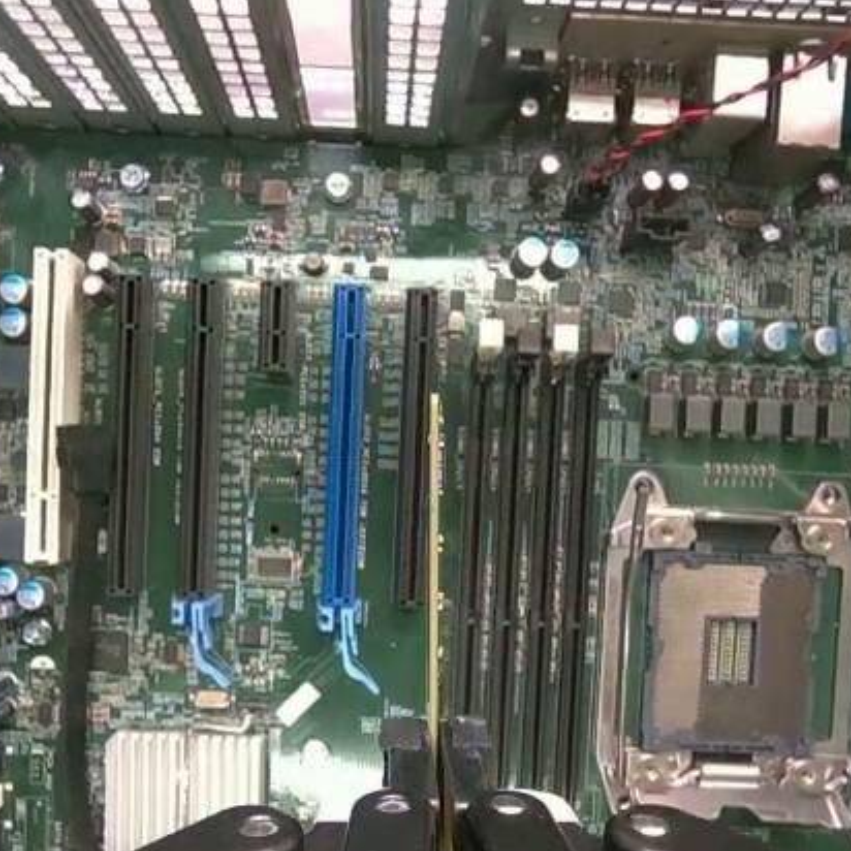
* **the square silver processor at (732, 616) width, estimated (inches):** 2
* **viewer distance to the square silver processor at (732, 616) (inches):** 9
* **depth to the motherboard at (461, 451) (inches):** 9
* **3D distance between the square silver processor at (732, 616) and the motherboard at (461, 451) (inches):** 4
